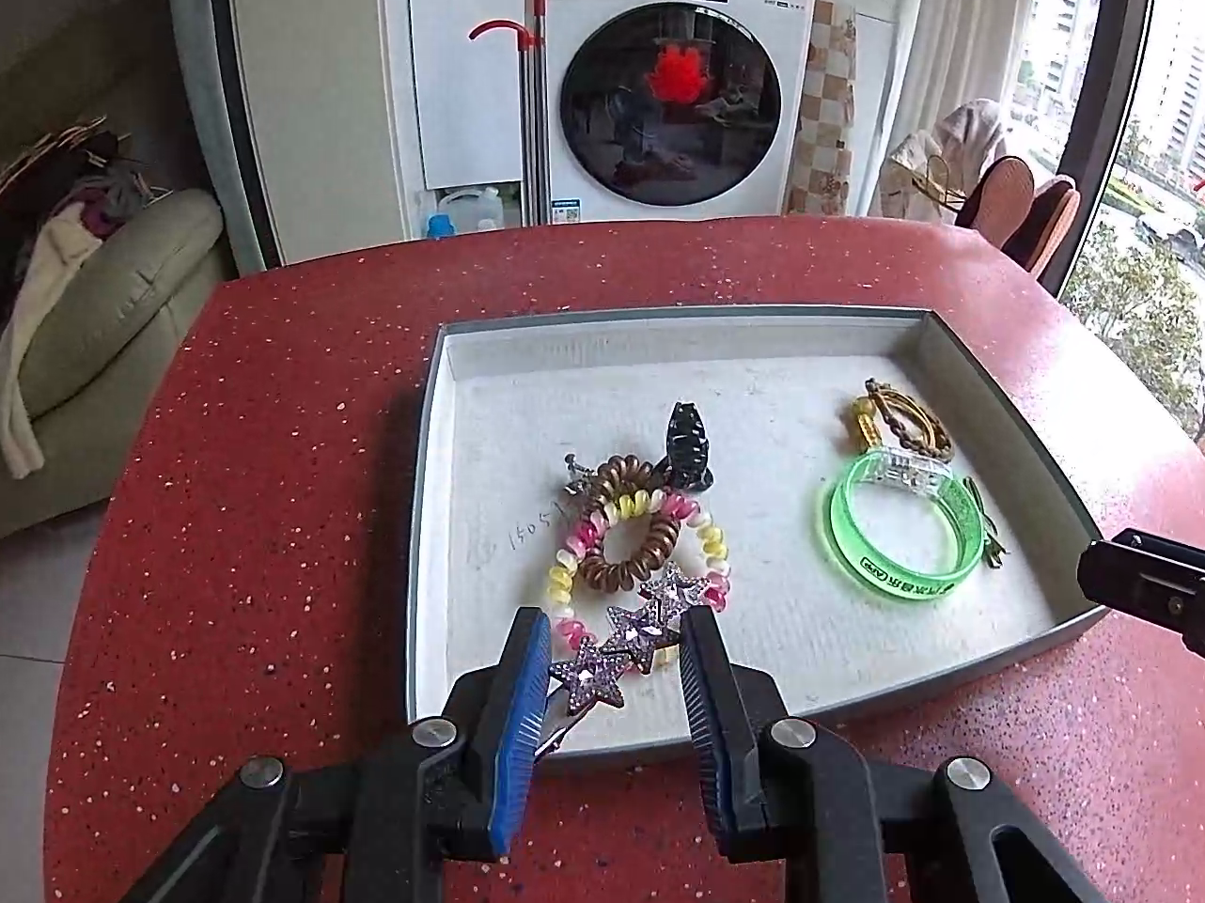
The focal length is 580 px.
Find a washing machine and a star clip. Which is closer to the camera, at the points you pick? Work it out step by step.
Washing machine: at (674, 45), depth ≈ 96.9 cm
Star clip: at (590, 674), depth ≈ 12.5 cm
Comparison: 12.5 < 96.9
Closer to the camera: star clip
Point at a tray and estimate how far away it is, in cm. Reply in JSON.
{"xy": [517, 394], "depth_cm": 29.2}
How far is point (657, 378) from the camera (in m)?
0.30
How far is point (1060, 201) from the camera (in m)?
0.72
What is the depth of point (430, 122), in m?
1.06
